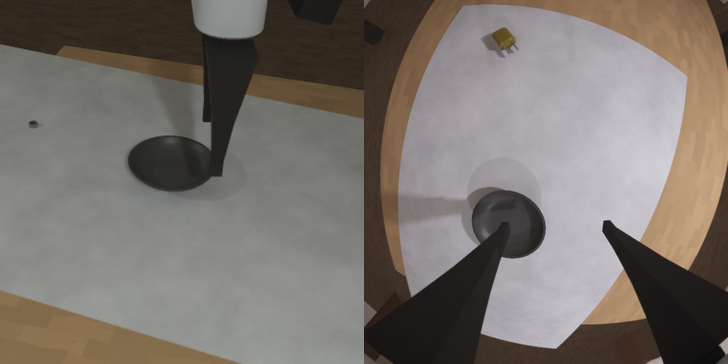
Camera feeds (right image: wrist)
Depth reading at the bowl at (518, 217)?
That's 21.6 centimeters.
Tell me the distance between the camera and the charger at (504, 39).
I'd say 15.6 centimeters.
Estimate how far the bowl at (518, 217) lies from the charger at (504, 39) in the physical scene.
About 23.7 centimeters apart.
